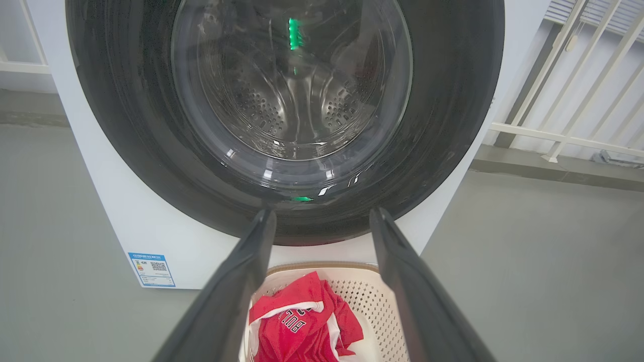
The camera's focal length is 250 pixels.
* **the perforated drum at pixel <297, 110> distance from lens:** 403 millimeters
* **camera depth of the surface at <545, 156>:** 1539 millimeters
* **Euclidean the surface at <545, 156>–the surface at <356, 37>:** 1844 millimeters
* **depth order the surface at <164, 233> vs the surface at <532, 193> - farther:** The surface at <532, 193>
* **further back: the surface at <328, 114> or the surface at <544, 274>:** The surface at <544, 274>
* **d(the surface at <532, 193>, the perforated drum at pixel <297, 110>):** 1503 millimeters
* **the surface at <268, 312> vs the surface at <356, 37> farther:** The surface at <268, 312>
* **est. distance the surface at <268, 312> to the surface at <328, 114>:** 350 millimeters
